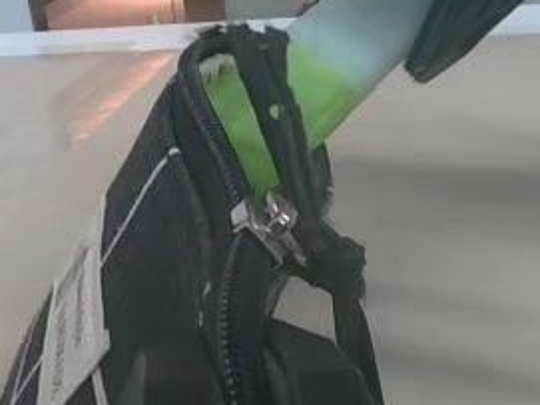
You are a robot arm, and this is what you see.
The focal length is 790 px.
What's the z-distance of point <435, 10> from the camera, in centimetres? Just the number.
19.8
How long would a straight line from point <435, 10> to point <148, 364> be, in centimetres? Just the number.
14.6
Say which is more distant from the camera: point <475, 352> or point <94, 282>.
point <475, 352>
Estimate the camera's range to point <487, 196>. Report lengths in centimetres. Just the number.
33.1
